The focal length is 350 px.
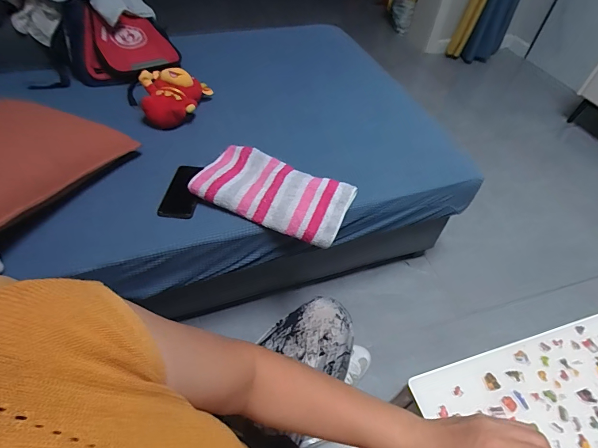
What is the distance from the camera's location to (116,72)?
1.052 meters

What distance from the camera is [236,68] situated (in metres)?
1.214

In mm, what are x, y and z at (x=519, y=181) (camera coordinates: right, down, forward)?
(993, -192, 1573)

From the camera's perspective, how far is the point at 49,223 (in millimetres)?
709

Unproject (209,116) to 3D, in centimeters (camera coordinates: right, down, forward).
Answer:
(-26.1, -31.6, 102.6)

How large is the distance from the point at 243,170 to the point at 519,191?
4.185ft

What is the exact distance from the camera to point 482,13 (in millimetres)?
2197

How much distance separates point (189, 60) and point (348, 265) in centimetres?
86.1

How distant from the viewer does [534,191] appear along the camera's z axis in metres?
1.546

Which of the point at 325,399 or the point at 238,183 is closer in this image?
the point at 325,399

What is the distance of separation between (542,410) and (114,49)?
4.378ft

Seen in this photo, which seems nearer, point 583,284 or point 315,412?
point 315,412

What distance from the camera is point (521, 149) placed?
177.6 centimetres

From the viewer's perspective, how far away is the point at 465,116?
2.031 metres

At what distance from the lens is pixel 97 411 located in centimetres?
21.0

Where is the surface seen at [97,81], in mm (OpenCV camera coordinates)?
(-608, -432, 1058)

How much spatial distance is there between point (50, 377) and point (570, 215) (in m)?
1.843

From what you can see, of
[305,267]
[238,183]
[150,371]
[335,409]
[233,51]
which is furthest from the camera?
[233,51]

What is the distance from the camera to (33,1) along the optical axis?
960 millimetres

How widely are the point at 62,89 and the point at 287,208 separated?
78.2 centimetres

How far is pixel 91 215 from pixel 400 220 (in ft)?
2.432

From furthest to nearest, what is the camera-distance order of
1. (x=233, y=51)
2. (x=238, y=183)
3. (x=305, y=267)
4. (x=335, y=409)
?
(x=233, y=51), (x=305, y=267), (x=238, y=183), (x=335, y=409)
